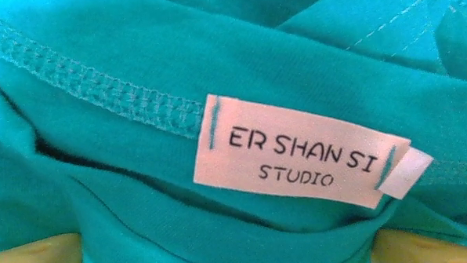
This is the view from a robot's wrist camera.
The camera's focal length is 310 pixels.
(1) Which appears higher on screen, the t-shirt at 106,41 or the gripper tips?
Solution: the t-shirt at 106,41
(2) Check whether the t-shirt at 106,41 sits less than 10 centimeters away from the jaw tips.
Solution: yes
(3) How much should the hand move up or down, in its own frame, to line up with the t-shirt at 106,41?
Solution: up by 5.9 centimeters
